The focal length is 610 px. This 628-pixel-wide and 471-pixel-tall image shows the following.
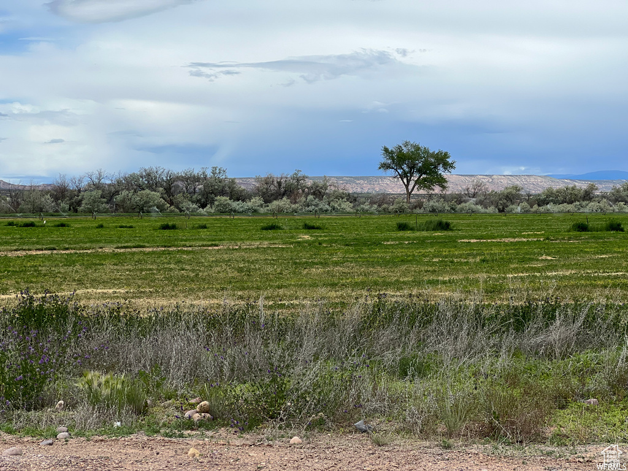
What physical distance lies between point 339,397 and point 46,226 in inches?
1796

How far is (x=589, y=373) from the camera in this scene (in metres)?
8.11

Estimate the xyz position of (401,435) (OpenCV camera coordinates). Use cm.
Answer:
(89, 203, 623)

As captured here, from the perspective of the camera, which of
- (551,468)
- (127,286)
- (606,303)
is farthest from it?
(127,286)

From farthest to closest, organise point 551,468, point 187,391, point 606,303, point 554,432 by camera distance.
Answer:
1. point 606,303
2. point 187,391
3. point 554,432
4. point 551,468

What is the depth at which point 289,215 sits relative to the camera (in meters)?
71.4

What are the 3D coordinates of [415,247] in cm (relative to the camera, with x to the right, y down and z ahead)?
(459, 54, 2777)

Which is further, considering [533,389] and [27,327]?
[27,327]

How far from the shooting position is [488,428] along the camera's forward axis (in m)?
6.32

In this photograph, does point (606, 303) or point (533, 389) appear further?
point (606, 303)

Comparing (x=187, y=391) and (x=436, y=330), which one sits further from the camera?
(x=436, y=330)

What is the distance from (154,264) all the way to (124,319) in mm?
12204

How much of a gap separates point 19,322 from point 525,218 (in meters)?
58.9

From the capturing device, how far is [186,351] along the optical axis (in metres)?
8.10

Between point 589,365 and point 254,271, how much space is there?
40.2 feet

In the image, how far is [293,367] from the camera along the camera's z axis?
743 cm

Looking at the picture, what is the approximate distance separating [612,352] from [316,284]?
8.91 m

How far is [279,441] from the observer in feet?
19.8

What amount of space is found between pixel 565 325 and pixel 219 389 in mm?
5501

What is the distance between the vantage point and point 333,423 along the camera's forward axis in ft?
21.6

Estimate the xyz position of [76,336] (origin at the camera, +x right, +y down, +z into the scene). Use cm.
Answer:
(-335, 142, 866)

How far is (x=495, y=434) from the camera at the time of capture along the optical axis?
6.27 metres

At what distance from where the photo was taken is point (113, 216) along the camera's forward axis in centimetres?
6844
